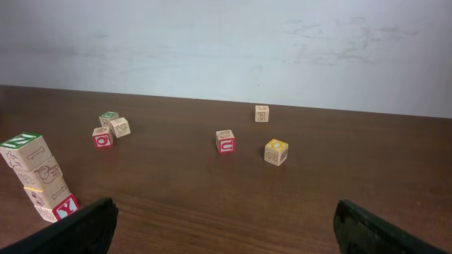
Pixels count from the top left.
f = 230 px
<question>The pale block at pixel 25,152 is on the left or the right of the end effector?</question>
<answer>left</answer>
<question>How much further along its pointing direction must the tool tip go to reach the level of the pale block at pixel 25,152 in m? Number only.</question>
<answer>0.137</answer>
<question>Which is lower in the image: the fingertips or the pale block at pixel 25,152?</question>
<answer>the fingertips</answer>
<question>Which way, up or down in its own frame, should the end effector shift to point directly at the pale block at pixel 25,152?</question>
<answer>down</answer>
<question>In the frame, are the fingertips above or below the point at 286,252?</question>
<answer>above</answer>
